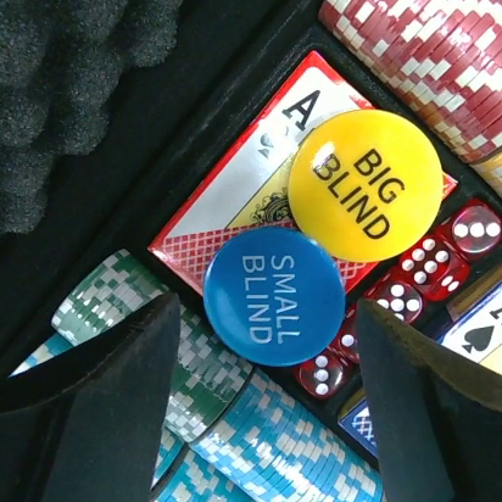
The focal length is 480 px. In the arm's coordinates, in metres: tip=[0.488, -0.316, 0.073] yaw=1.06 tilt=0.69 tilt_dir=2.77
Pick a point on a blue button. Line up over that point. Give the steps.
Blue button: pixel (274, 297)
Where the gripper would land: (271, 296)
Offset right in the picture ≈ 0.001 m
Offset up in the picture ≈ 0.000 m
Picture right, in the arm's axes = (cos(yaw), sin(yaw)) = (cos(1.06), sin(1.06)) = (0.489, 0.872)
Picture up, in the arm's axes = (-sin(yaw), cos(yaw)) = (-0.872, 0.489)
Move = offset right · picture right + offset up · picture up = 0.001 · (0.489, 0.872) + 0.000 · (-0.872, 0.489) = (0.000, 0.001) m
Goal = tip + move = (0.488, -0.316) + (0.000, 0.001) = (0.488, -0.315) m
Length of the move = √(0.000² + 0.001²) = 0.001 m
Lined up to begin with (within 0.02 m)? 0.001 < 0.02, so yes
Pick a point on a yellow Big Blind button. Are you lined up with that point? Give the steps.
Yellow Big Blind button: pixel (367, 178)
Where the gripper would land: (271, 296)
Offset right in the picture ≈ 0.030 m
Offset up in the picture ≈ 0.040 m
Picture right, in the arm's axes = (cos(yaw), sin(yaw)) = (cos(1.06), sin(1.06)) = (0.489, 0.872)
Picture up, in the arm's axes = (-sin(yaw), cos(yaw)) = (-0.872, 0.489)
Move = offset right · picture right + offset up · picture up = 0.030 · (0.489, 0.872) + 0.040 · (-0.872, 0.489) = (-0.020, 0.046) m
Goal = tip + move = (0.488, -0.316) + (-0.020, 0.046) = (0.468, -0.270) m
Length of the move = √((-0.020)² + 0.046²) = 0.050 m
Lined up (within 0.02 m)? 0.050 ≥ 0.02, so no
